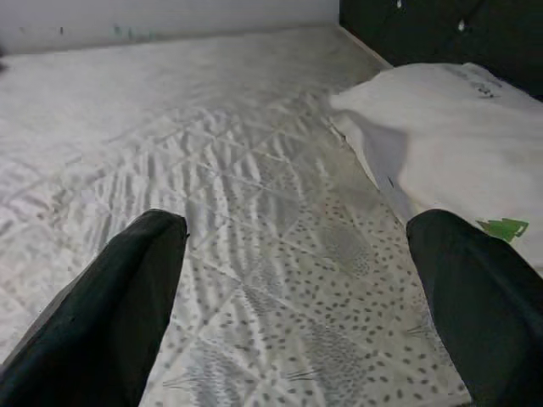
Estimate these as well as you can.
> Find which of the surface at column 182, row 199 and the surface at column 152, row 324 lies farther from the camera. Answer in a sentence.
In terms of distance to the camera, between the surface at column 182, row 199 and the surface at column 152, row 324 the larger belongs to the surface at column 182, row 199.
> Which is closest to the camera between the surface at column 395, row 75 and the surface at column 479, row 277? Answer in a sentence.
Of the two, the surface at column 395, row 75 and the surface at column 479, row 277, the one nearest the camera is the surface at column 479, row 277.
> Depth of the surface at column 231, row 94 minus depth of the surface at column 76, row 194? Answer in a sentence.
The camera's distance to the surface at column 231, row 94 is greater than its distance to the surface at column 76, row 194 by 276 millimetres.
